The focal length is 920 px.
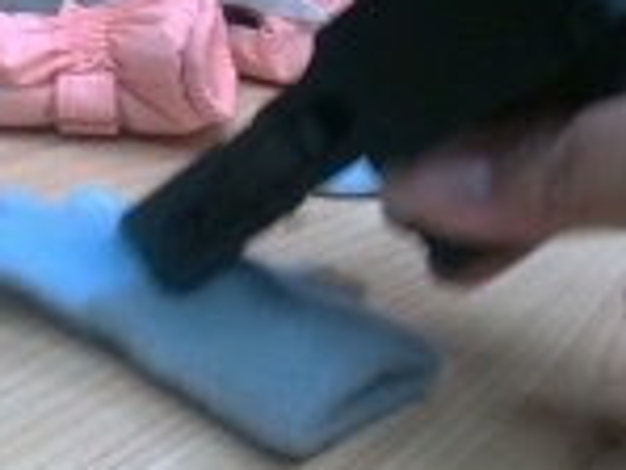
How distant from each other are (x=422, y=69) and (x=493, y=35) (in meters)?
0.01

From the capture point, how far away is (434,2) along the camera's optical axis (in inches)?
6.18

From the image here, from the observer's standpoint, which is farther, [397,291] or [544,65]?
[397,291]

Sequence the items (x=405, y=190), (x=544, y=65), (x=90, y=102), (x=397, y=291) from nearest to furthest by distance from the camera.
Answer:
(x=544, y=65) < (x=405, y=190) < (x=397, y=291) < (x=90, y=102)

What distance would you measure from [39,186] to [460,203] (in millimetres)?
171

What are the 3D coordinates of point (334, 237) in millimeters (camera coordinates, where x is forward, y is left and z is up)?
(293, -6, -1)

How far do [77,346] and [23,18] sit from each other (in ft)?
0.54

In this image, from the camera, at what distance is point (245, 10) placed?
406 millimetres

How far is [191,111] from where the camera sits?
0.32 m

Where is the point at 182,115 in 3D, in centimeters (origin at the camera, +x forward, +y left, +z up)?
(32.5, 4.7, 4.3)

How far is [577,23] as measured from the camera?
0.493 feet

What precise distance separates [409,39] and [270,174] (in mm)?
41

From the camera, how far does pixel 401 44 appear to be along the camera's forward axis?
6.34 inches

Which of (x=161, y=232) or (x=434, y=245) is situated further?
(x=161, y=232)

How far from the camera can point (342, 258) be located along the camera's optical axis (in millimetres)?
282

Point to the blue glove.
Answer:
[249,350]

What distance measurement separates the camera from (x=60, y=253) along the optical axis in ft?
0.74

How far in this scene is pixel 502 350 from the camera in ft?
0.82
